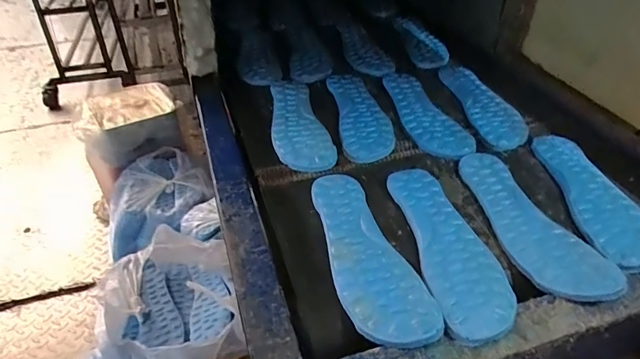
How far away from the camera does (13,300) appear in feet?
4.047

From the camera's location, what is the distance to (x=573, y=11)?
0.782 meters

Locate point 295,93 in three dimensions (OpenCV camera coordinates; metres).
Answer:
(-0.040, -0.142, 0.733)

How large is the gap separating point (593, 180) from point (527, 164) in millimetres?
81

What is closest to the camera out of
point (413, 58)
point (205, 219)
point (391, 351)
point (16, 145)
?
point (391, 351)

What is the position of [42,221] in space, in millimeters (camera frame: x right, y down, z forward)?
(-920, 139, 1470)

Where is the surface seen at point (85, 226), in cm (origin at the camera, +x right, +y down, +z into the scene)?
(-75.8, 15.3, 143.3)

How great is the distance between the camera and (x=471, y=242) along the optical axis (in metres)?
0.478

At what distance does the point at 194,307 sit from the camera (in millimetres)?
812

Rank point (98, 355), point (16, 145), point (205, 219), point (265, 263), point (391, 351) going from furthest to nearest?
point (16, 145)
point (205, 219)
point (98, 355)
point (265, 263)
point (391, 351)

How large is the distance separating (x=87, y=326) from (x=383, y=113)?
39.67 inches

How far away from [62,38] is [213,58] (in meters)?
2.117

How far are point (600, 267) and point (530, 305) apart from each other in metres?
0.089

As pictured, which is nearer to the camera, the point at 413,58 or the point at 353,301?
the point at 353,301

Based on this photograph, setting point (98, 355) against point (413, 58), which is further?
point (413, 58)

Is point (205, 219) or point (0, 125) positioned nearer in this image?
point (205, 219)

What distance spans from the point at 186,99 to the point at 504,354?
6.195 ft

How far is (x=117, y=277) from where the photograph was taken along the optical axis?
84.4 cm

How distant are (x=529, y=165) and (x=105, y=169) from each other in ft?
4.059

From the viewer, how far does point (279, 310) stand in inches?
16.39

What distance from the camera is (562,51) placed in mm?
817

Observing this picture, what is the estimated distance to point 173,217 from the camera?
4.027 feet

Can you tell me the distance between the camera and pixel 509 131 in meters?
0.649
